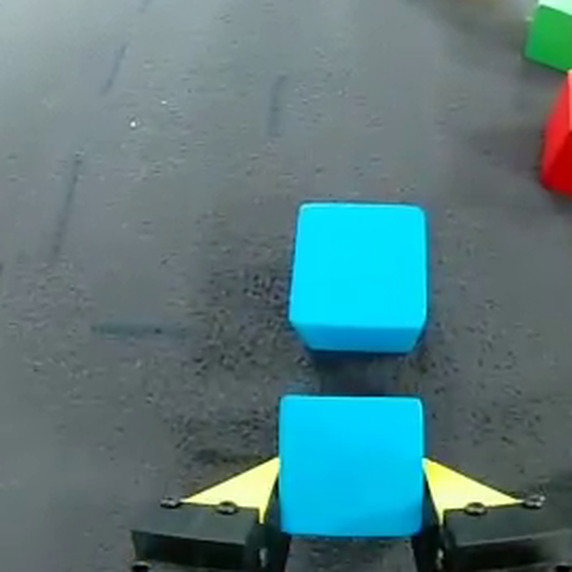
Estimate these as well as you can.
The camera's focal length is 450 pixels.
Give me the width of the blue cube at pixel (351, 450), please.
29 mm
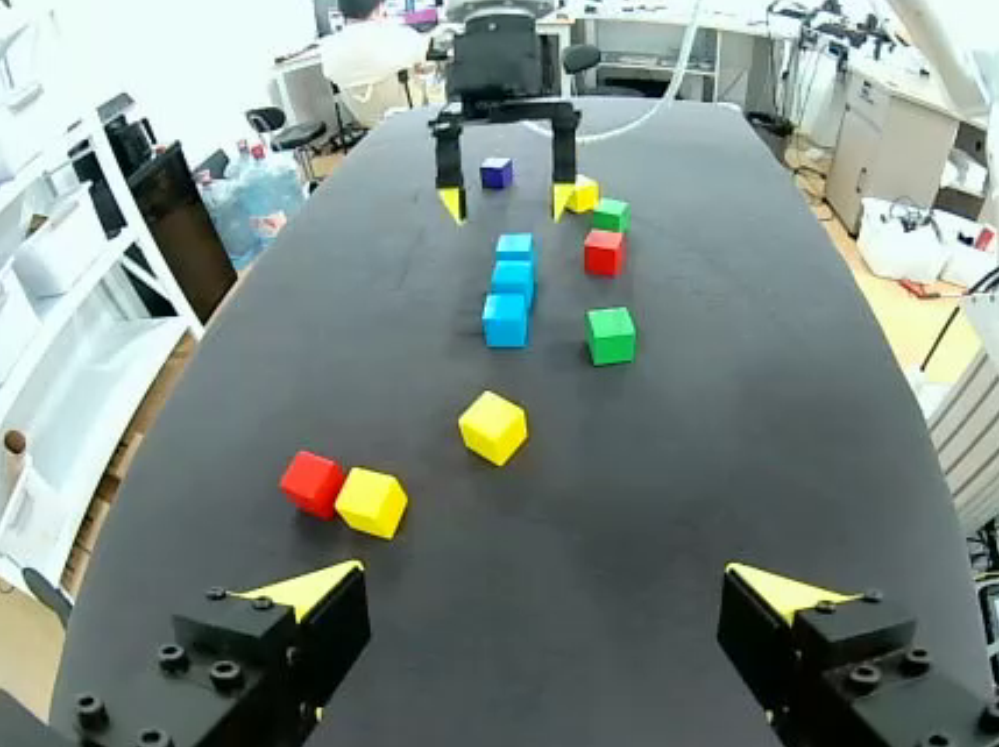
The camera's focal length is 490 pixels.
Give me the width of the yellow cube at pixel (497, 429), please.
40 mm
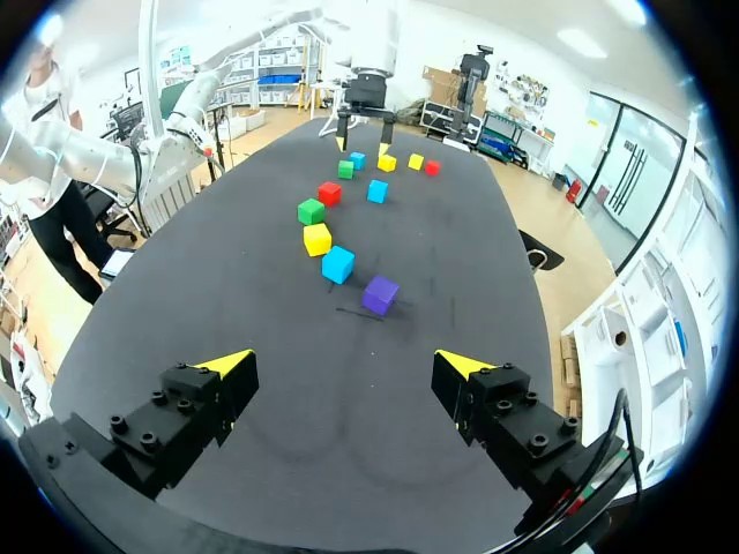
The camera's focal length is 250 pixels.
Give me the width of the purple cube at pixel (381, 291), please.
32 mm
